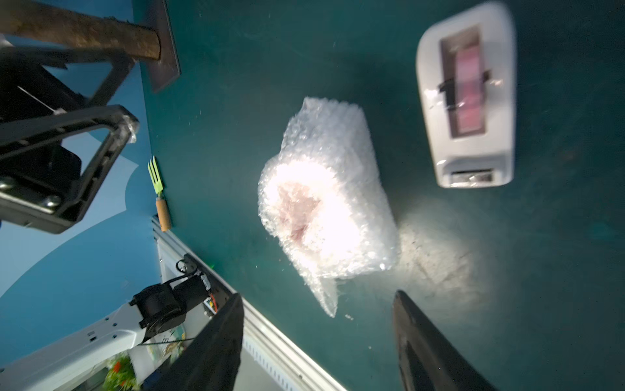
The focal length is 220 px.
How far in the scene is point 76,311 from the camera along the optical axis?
24.65 inches

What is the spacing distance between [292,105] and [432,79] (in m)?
0.171

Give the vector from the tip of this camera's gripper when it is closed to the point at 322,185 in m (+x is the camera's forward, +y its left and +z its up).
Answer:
(0.077, -0.008, 0.054)

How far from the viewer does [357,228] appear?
0.160 m

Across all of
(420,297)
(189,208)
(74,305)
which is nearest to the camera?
(420,297)

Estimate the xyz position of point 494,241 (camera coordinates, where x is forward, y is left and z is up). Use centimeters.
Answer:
(19.2, -16.1, -4.3)

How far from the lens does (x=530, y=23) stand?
153mm

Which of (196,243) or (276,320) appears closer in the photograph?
(276,320)

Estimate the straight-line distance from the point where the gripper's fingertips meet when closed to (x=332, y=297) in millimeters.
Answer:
128

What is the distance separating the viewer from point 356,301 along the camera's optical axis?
0.293 m

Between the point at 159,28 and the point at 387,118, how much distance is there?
499 mm

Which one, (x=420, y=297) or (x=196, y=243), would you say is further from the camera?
(x=196, y=243)

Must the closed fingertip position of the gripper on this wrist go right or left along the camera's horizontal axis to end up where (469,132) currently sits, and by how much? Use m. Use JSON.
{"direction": "right", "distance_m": 0.113}

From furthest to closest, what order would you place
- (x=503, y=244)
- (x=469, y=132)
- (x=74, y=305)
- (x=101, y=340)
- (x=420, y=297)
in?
1. (x=74, y=305)
2. (x=101, y=340)
3. (x=420, y=297)
4. (x=503, y=244)
5. (x=469, y=132)

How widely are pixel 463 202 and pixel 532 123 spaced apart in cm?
7.2

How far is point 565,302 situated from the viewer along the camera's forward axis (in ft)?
0.568

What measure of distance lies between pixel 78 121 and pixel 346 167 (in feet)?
0.637

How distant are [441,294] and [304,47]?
0.297 metres

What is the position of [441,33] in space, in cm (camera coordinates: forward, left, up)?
(14.8, -8.9, 9.8)

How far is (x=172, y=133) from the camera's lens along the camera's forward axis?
500mm

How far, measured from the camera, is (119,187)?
1.934 ft

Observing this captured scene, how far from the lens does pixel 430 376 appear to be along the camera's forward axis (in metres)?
0.071

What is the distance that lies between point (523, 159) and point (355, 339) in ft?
0.914

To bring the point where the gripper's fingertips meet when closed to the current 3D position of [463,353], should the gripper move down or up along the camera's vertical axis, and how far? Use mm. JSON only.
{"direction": "down", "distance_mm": 108}

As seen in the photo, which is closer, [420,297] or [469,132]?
[469,132]

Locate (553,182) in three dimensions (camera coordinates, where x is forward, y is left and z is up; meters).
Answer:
(0.163, -0.181, 0.005)

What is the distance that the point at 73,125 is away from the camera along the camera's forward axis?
155 mm
